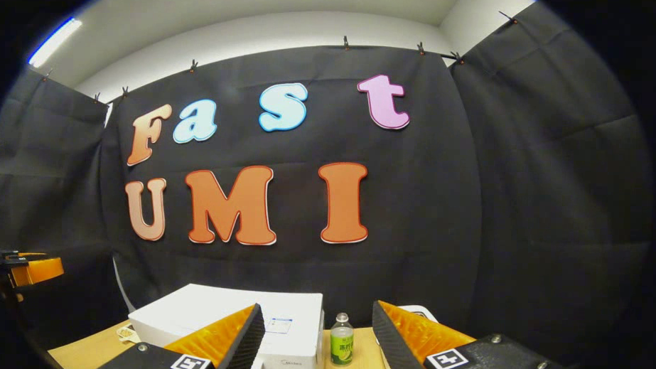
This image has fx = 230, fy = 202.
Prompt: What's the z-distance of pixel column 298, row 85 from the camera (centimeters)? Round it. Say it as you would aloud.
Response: eighty-eight centimetres

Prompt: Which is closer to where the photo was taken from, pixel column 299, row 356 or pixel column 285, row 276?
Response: pixel column 299, row 356

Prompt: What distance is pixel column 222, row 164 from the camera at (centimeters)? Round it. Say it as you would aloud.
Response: eighty-two centimetres

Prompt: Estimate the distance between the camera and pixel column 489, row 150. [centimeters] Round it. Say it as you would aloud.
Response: seventy-nine centimetres

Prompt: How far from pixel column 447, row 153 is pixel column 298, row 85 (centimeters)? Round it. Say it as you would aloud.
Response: sixty-nine centimetres

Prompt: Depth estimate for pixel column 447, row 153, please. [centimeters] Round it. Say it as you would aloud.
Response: eighty-five centimetres

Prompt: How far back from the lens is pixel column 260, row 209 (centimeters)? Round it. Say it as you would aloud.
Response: seventy-nine centimetres

